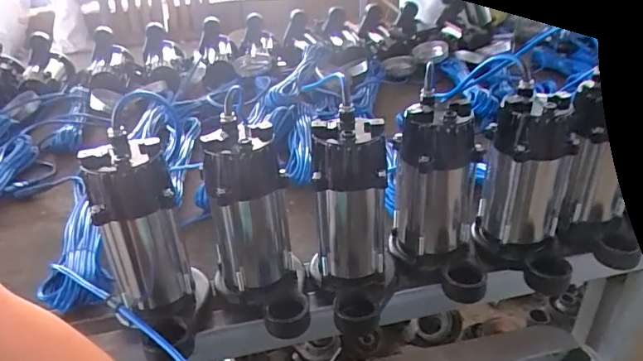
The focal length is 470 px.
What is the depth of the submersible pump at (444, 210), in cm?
60.7
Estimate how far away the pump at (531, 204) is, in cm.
62.1
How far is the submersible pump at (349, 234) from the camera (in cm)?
57.6
